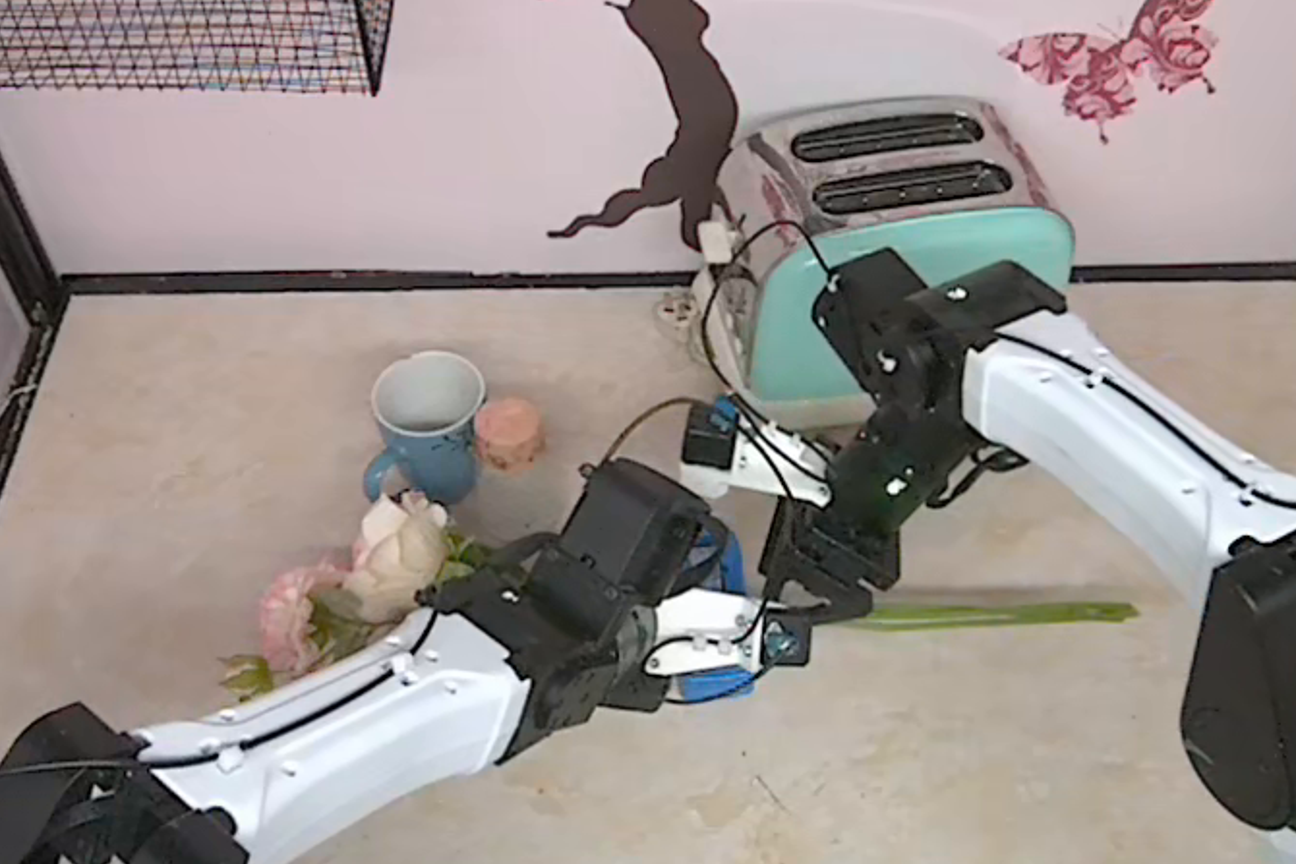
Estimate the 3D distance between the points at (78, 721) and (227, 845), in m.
0.07
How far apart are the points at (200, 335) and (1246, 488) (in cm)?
88.5
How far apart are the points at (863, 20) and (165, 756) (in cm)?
80.8
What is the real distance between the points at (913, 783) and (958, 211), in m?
0.41
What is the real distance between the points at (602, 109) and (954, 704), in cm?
54.0
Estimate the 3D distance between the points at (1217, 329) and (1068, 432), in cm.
63.8
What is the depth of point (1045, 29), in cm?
111.0
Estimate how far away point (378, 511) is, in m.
0.86
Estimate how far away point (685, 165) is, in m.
1.19
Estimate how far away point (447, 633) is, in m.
0.62
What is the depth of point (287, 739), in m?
0.52
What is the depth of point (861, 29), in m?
1.10
